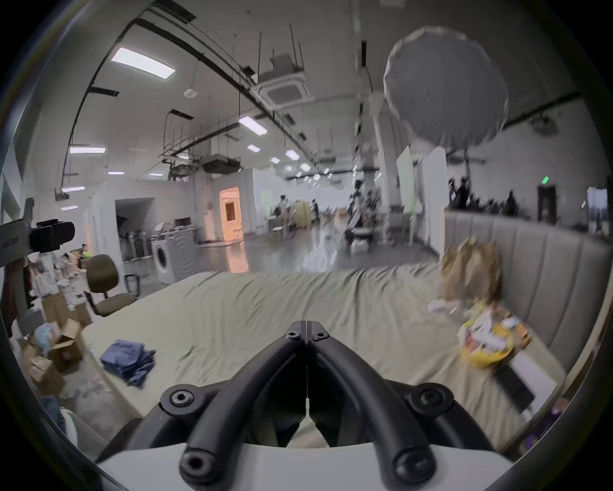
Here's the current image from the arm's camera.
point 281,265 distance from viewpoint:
10.9 ft
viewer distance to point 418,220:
12.2 ft
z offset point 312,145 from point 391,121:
8.8 ft
